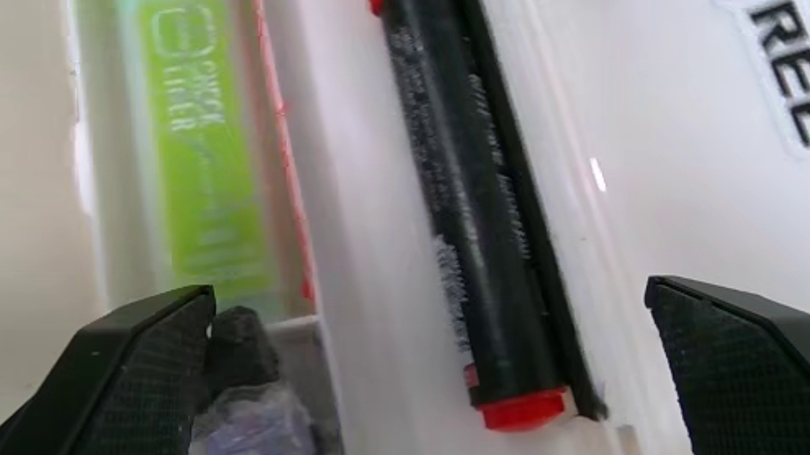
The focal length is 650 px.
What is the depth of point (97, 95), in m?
0.143
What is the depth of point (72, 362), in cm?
6.9
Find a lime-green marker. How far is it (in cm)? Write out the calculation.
Location: (189, 97)
Edge pixels: (130, 95), (245, 78)
Apparent size = √((245 − 130)² + (95 − 78)²) = 116 px
True size ≈ 2.4 cm
Distance = focal length × true size ÷ apparent size = 650 × 2.4 ÷ 116 = 13.4 cm
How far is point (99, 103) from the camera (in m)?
0.144
